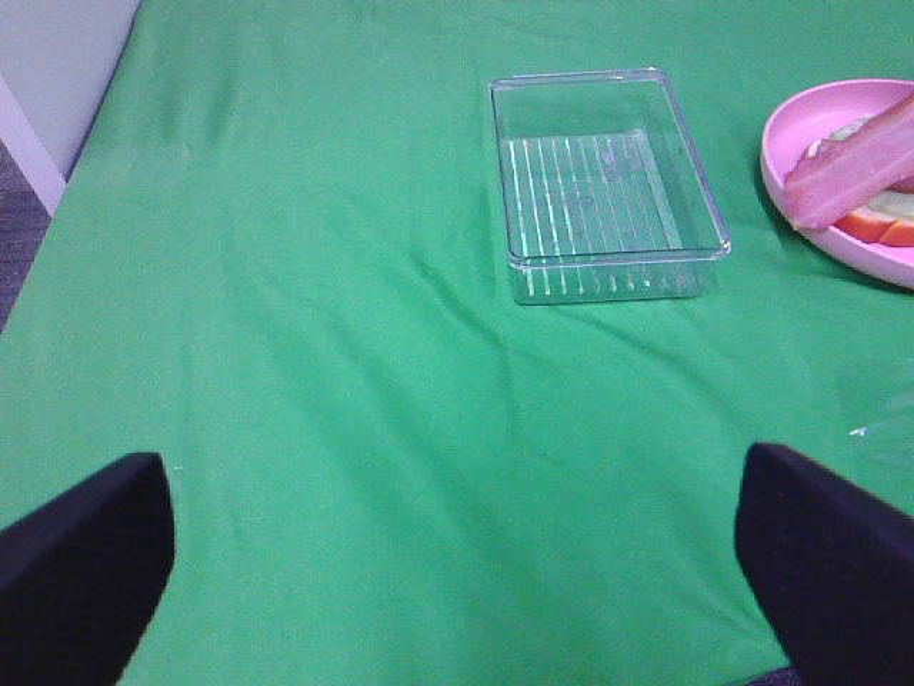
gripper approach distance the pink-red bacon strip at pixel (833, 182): 34.8 centimeters
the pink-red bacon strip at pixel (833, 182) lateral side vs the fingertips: right
